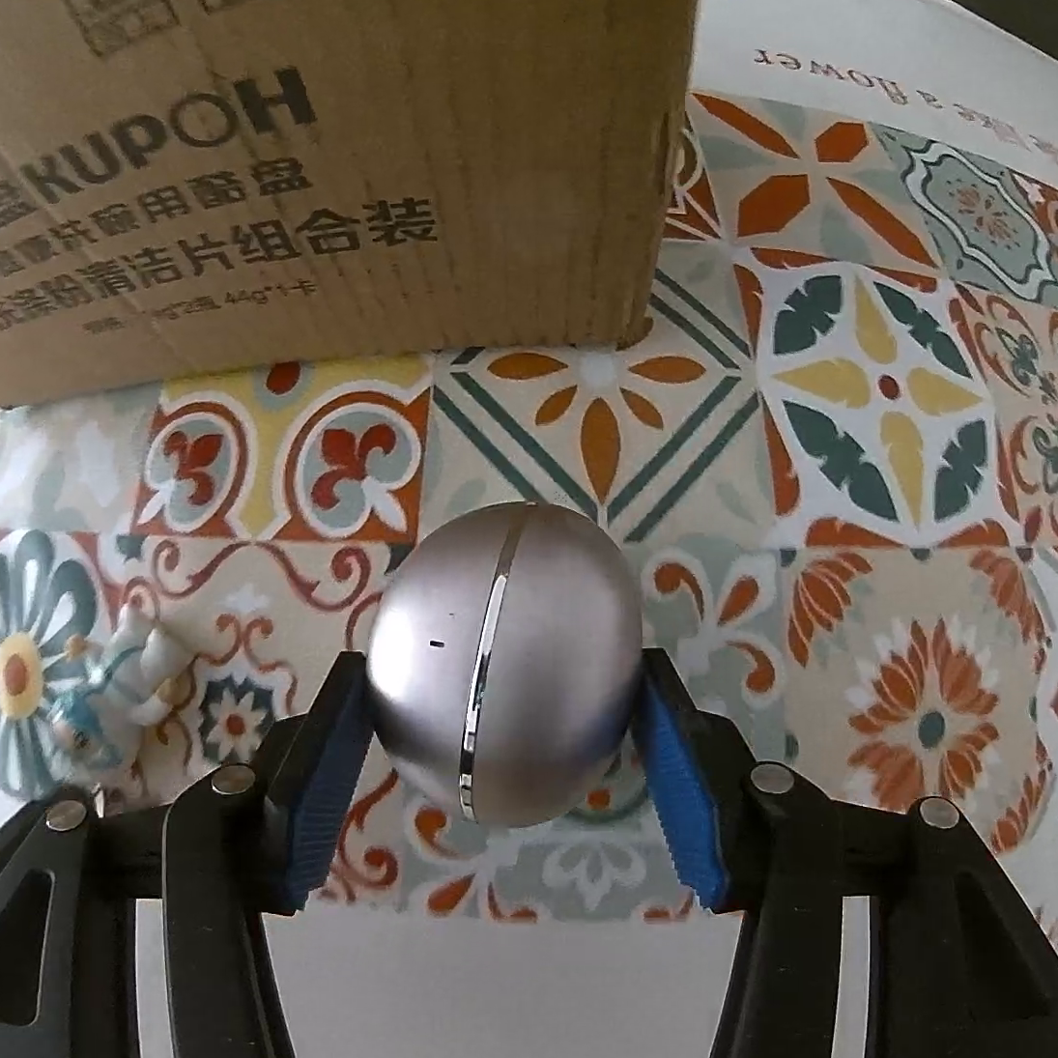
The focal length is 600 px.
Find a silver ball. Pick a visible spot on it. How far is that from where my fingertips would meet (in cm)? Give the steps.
Where the fingertips would meet: at (506, 677), depth ≈ 12.9 cm
Silver ball: at (504, 648), depth ≈ 9.7 cm
Ahead = object depth - fingertip depth = 9.7 - 12.9 = -3.2 cm
Right of the fingertips ≈ 0.0 cm
Down from the fingertips ≈ -1.4 cm
Straight-line distance = sqrt(ahead^2 + right^2 + down^2) = sqrt((-3.2)^2 + 0.0^2 + (-1.4)^2) = 3.5 cm
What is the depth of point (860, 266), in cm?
16.3
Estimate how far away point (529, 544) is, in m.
0.105
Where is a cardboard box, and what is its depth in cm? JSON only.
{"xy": [183, 112], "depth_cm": 7.3}
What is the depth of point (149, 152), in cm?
8.0
